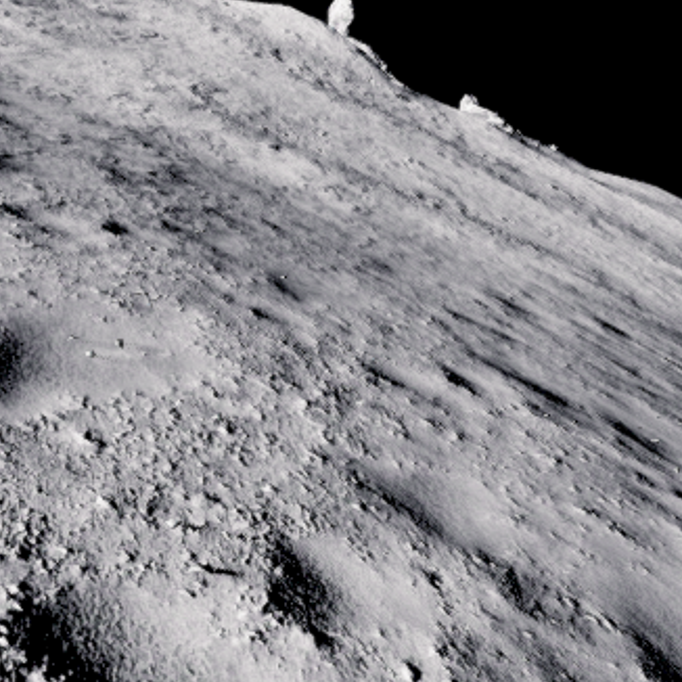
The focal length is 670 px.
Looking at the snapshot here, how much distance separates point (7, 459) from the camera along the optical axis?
3.12 metres

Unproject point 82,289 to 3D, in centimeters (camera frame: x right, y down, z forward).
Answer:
(-210, -38, 551)

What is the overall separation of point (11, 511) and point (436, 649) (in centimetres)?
195

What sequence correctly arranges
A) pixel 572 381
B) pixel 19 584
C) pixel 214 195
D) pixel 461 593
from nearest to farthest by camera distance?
pixel 19 584
pixel 461 593
pixel 572 381
pixel 214 195

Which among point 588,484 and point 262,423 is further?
point 588,484

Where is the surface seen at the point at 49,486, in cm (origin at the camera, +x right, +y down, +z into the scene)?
(-137, 69, 302)

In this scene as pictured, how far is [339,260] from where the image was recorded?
35.1 ft

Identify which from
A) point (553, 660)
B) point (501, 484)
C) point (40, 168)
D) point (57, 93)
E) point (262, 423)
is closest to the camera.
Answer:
point (553, 660)

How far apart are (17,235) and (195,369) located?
276 centimetres

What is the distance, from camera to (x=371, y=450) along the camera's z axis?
14.4ft

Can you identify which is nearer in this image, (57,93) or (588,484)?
(588,484)

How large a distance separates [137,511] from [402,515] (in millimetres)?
1502

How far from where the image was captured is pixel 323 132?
29.9 meters

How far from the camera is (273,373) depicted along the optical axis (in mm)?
5153

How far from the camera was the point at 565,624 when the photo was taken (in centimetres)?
323

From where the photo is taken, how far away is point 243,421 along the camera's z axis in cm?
422

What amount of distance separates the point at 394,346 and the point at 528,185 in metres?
31.5

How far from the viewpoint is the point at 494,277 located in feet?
50.4

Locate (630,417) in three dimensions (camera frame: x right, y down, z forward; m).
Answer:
(3.26, 0.90, 7.64)

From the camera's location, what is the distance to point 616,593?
3.67 m

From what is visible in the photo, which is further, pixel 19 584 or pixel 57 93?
pixel 57 93

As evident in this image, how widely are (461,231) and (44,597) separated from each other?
19145 millimetres

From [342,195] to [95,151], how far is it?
8314mm
